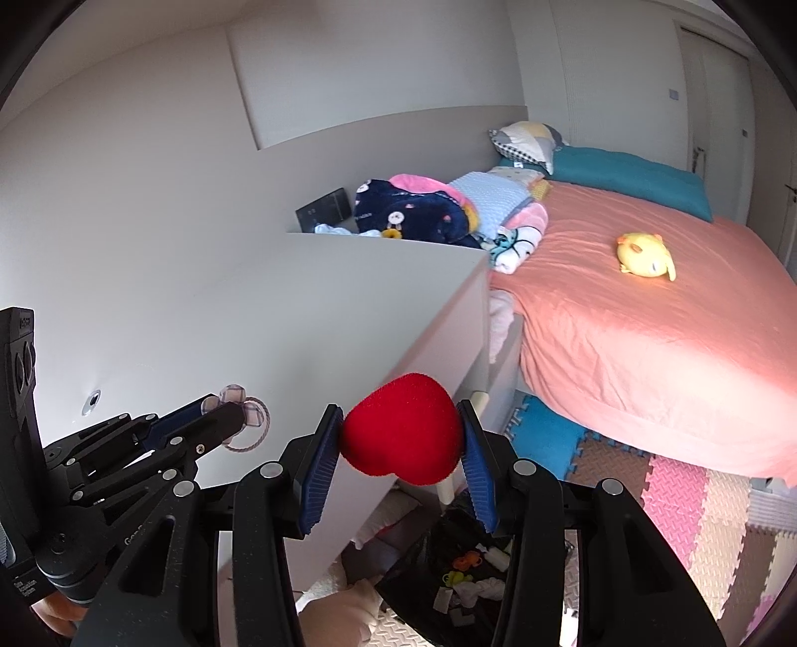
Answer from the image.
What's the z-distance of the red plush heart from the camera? 0.100 metres
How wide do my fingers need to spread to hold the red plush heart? 0.042 metres
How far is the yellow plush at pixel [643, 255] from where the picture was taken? 0.681 metres
